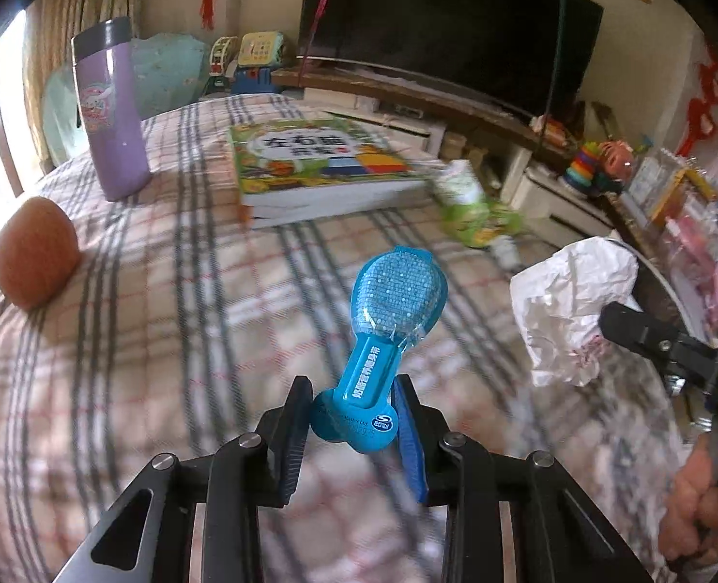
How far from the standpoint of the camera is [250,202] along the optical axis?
0.626ft

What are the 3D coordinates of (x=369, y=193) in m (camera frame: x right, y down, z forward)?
(0.009, -0.078, 0.230)

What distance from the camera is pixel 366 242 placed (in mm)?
211

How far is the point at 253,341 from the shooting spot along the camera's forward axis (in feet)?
0.47

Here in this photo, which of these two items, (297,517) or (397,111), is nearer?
(297,517)

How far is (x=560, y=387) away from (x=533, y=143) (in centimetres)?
108.4

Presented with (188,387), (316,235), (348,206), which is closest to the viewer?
(188,387)

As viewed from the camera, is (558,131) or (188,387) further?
(558,131)

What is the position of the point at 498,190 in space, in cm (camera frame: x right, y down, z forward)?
(60.0, -44.2, 113.8)

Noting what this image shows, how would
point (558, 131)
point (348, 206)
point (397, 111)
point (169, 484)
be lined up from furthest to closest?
1. point (397, 111)
2. point (558, 131)
3. point (348, 206)
4. point (169, 484)

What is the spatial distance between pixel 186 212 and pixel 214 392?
0.507ft

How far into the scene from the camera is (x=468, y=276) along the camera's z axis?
0.20 m

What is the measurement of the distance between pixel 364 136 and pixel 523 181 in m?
0.98

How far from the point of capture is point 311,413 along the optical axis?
0.353 feet

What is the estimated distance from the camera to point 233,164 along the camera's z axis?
21.1 centimetres

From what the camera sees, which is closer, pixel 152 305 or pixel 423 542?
pixel 423 542

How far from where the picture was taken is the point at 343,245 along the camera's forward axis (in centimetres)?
20.5

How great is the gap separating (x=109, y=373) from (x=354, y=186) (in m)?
0.21

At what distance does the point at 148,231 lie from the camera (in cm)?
18.4

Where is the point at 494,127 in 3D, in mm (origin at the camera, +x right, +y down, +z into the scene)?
(495, -605, 893)

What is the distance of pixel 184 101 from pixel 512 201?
1.61 metres

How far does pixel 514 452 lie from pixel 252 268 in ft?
0.61

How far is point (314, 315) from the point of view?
0.533 ft
